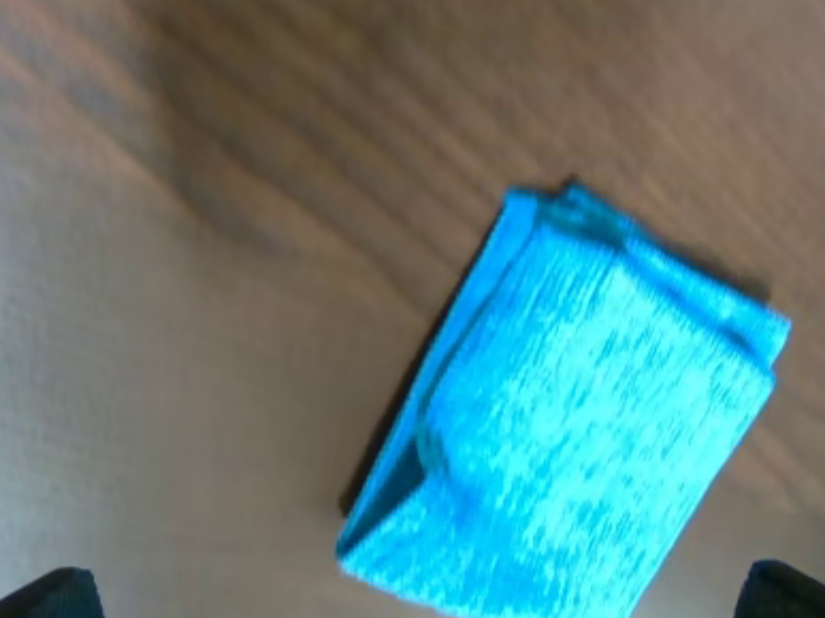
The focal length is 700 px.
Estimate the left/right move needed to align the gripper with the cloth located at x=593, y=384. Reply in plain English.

The lateral offset of the cloth located at x=593, y=384 from the gripper fingertips is 2.7 in right.

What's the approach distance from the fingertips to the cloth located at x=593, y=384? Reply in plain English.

The approach-axis offset between the TCP and the cloth located at x=593, y=384 is 5.9 in.

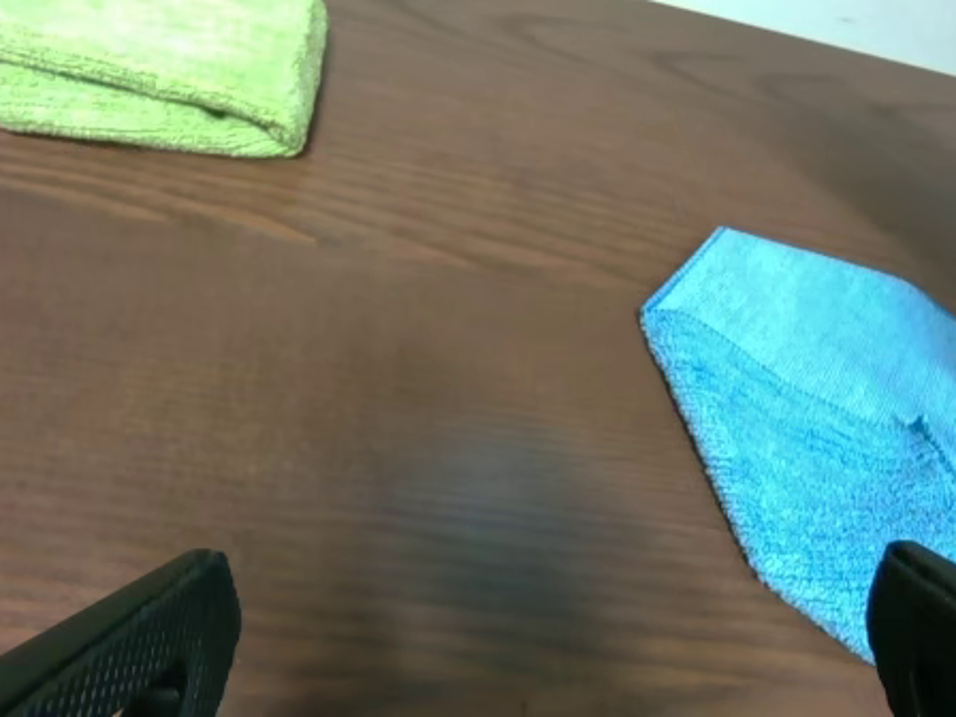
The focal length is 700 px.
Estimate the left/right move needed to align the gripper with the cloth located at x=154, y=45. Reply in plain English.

The lateral offset of the cloth located at x=154, y=45 from the gripper fingertips is 6.9 in left.

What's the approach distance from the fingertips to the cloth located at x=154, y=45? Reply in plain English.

The approach-axis offset between the TCP and the cloth located at x=154, y=45 is 10.5 in.

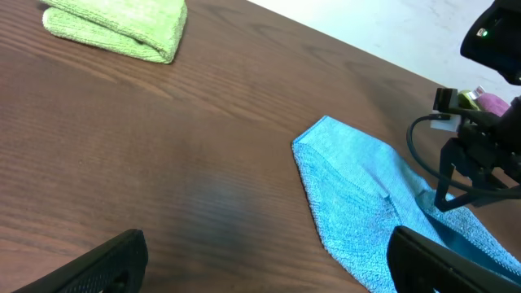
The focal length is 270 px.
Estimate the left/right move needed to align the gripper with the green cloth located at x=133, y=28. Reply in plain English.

The lateral offset of the green cloth located at x=133, y=28 from the gripper fingertips is 5.8 in left.

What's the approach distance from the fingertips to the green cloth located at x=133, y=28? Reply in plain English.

The approach-axis offset between the TCP and the green cloth located at x=133, y=28 is 10.0 in.

